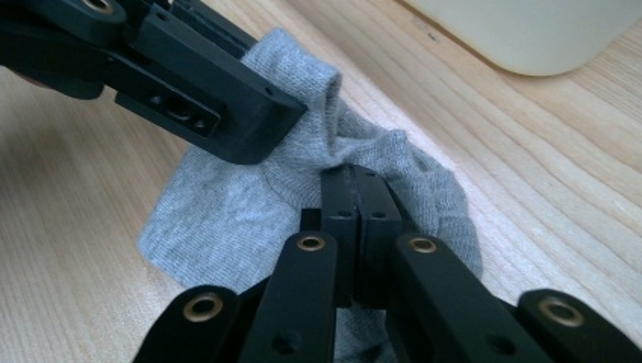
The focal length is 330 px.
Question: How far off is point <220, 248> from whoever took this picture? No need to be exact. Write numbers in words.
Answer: Ten centimetres.

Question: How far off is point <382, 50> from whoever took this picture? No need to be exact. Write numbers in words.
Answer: Fifteen centimetres.

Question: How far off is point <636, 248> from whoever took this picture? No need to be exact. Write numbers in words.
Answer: Eleven centimetres.

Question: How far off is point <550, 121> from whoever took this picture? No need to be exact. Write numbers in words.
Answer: Thirteen centimetres.

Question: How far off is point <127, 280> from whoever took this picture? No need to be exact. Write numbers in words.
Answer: Twelve centimetres.

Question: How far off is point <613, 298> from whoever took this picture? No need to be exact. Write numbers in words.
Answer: Ten centimetres.

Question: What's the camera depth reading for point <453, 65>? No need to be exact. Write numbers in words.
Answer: Fourteen centimetres.

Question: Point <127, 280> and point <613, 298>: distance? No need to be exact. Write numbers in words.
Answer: Sixteen centimetres.

